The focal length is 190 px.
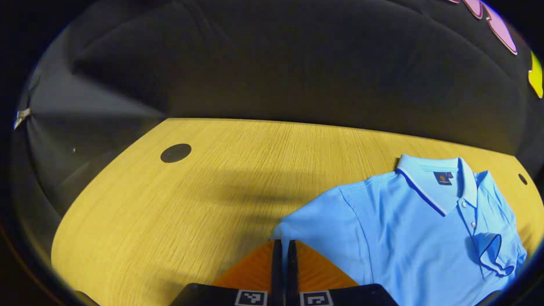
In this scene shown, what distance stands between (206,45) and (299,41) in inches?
5.06

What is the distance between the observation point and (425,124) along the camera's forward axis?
0.25 meters

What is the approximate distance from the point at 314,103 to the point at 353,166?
0.13 metres

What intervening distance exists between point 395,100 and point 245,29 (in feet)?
0.81

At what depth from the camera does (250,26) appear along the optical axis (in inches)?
7.17

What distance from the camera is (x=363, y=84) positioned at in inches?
8.90

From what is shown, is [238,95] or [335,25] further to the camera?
[238,95]

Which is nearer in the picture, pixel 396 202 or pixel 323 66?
pixel 396 202

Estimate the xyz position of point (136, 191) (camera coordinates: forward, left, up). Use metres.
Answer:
(0.195, 0.183, -0.055)

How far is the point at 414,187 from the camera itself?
184 mm

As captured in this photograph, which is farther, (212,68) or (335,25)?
(212,68)

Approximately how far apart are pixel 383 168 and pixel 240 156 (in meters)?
0.20

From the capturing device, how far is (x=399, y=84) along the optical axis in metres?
0.21

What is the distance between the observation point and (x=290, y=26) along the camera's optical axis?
0.580 ft

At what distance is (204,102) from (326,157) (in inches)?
9.22

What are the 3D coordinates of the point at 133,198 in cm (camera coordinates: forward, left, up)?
(18.4, 18.2, -6.4)

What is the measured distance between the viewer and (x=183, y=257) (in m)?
0.13

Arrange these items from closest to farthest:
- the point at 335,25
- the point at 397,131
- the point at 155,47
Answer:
the point at 335,25 < the point at 155,47 < the point at 397,131

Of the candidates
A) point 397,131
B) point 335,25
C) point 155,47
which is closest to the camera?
point 335,25

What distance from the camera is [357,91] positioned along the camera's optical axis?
23.9cm

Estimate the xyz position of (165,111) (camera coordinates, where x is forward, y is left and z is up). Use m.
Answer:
(0.340, 0.227, 0.100)

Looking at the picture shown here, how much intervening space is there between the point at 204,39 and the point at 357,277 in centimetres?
35.2

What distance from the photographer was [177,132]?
1.028ft
